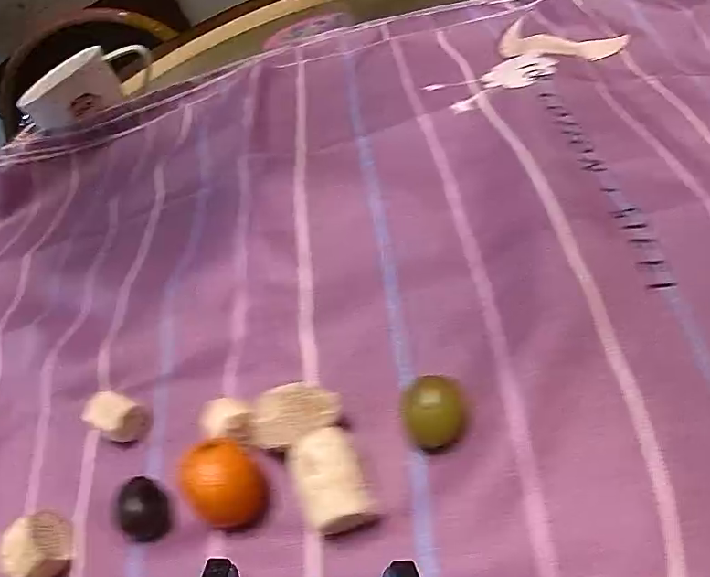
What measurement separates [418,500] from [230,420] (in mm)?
86

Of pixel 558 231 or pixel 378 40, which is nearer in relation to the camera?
pixel 558 231

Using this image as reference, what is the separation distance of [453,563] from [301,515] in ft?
0.213

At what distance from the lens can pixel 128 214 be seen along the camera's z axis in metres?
0.423

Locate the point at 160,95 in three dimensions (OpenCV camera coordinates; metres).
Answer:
(-0.190, -0.207, 0.530)

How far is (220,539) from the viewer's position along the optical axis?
208mm

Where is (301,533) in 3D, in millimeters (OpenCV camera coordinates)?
(-20, 95, 202)

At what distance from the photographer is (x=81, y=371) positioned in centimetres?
30.5

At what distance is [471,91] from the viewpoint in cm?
37.4

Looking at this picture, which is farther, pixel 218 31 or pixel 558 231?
pixel 218 31

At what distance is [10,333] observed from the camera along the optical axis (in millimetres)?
367

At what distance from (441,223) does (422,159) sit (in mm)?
63

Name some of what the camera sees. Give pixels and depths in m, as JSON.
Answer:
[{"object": "dark plum", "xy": [141, 506], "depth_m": 0.214}, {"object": "green grape", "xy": [433, 412], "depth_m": 0.204}]

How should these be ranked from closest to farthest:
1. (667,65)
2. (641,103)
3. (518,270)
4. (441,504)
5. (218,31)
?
(441,504) → (518,270) → (641,103) → (667,65) → (218,31)

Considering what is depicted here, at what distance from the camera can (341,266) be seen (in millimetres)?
296

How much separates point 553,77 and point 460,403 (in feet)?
0.838

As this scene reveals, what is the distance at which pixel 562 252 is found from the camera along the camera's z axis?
0.249 meters

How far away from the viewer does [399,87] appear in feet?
1.372
